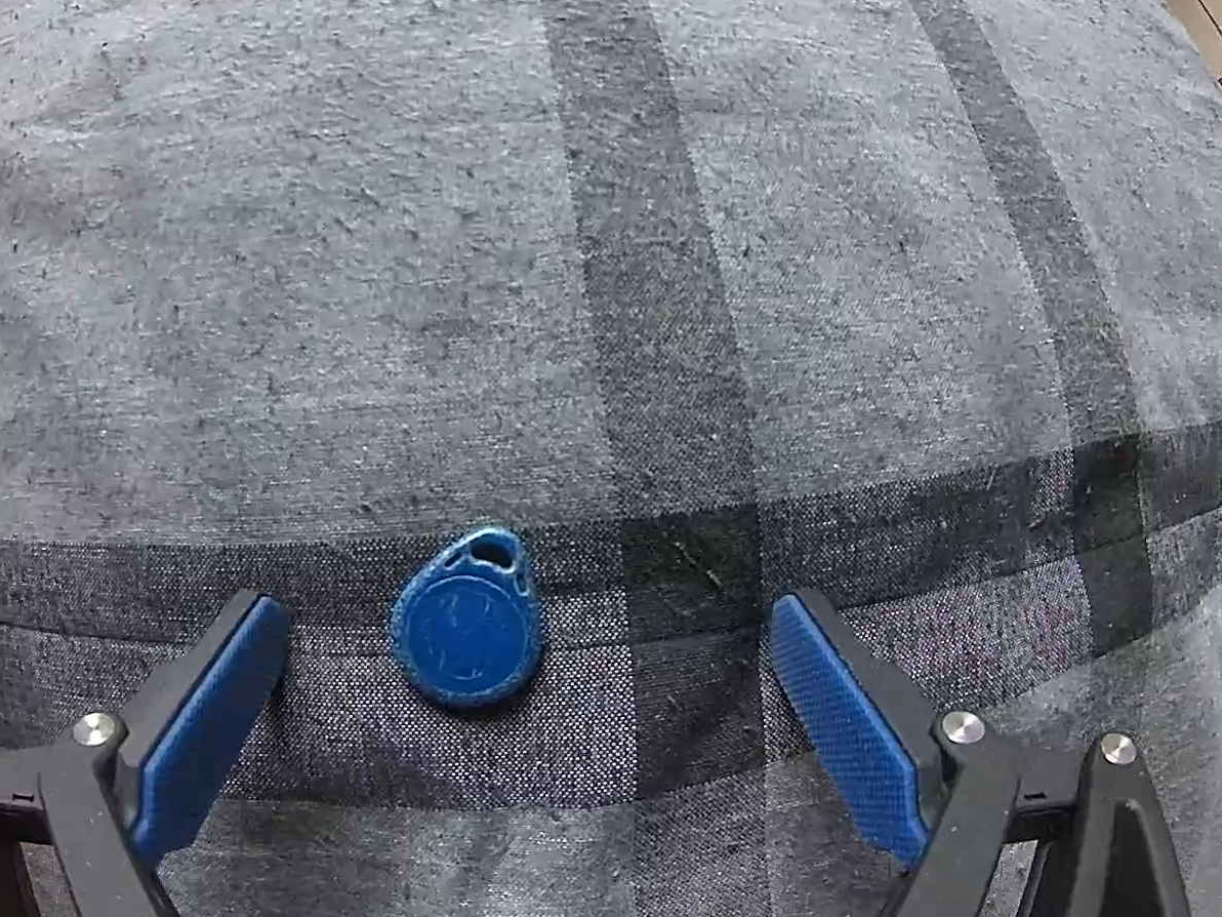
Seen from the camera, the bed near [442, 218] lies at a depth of 123 millimetres.
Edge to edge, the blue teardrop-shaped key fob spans 28 millimetres.
